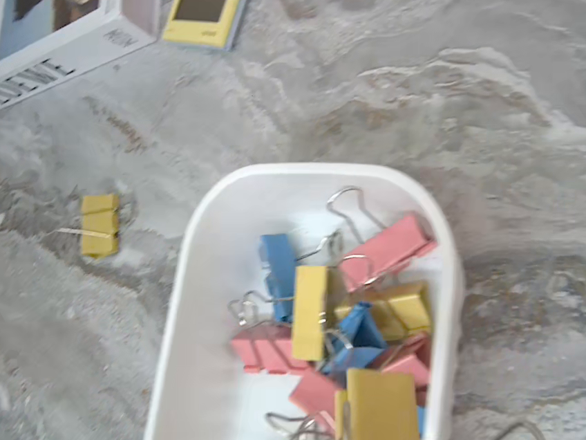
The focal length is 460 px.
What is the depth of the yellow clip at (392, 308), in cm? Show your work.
Real span ≈ 2.7 cm
Opposite edges: (389, 288), (397, 340)
Span in the image = √((397 - 389)² + (340 - 288)²) = 53 px
Depth = focal length × real span / span in the image = 460 × 2.7 / 53 = 23.4 cm
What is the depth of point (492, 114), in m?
0.275
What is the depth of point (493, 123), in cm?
27.4
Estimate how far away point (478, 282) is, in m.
0.260
